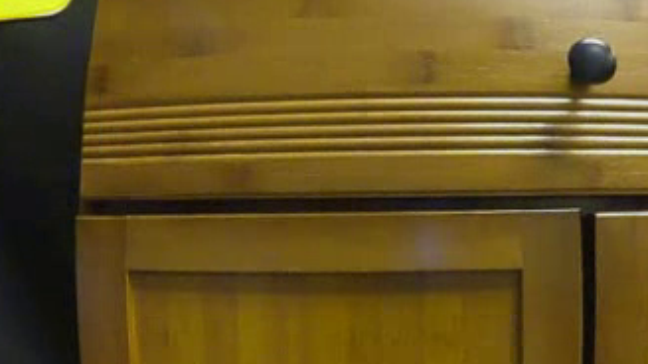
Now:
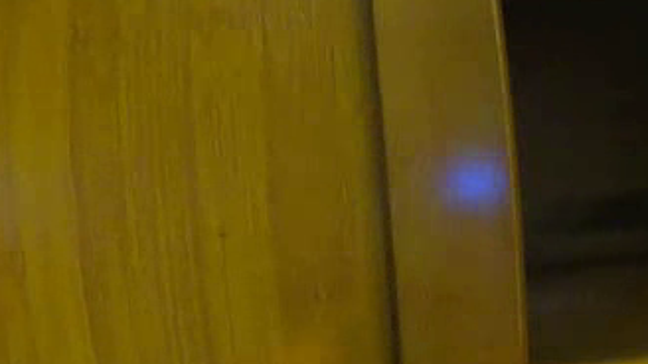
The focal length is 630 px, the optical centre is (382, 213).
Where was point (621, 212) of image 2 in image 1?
hidden
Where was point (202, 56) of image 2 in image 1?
[433, 358]
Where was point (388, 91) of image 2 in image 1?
out of view
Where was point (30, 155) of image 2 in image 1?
out of view
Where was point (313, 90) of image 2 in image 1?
out of view
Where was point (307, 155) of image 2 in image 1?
out of view
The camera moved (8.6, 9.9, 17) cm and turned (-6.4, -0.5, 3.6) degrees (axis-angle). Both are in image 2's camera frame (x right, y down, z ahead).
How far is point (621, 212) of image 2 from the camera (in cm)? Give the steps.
In image 1: hidden, so can't triangulate
Estimated depth ≈ 51.0 cm
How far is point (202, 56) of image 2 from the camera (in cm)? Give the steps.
In image 1: (433, 358)
Lens distortion: too large to triangulate
Estimated depth ≈ 16.9 cm
